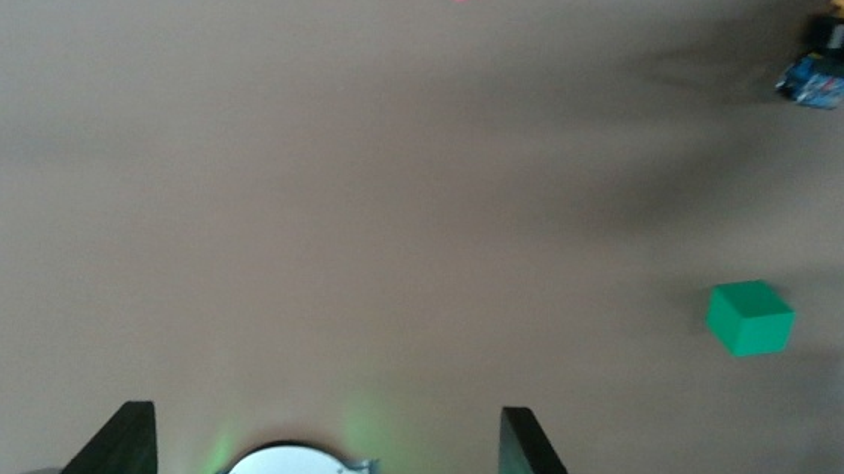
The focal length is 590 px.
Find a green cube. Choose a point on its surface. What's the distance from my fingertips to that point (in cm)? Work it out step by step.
Where the fingertips would meet: at (328, 439), depth ≈ 16.4 cm
Green cube: at (751, 320), depth ≈ 54.1 cm
Ahead = object depth − fingertip depth = 54.1 − 16.4 = 37.7 cm
Right of the fingertips ≈ 37.0 cm
Down from the fingertips ≈ 3.4 cm
Distance = √(ahead² + right² + down²) = √(37.7² + 37.0² + 3.4²) = 52.9 cm
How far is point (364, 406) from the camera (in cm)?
64.0
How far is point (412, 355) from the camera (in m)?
0.606
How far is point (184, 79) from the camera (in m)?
0.448
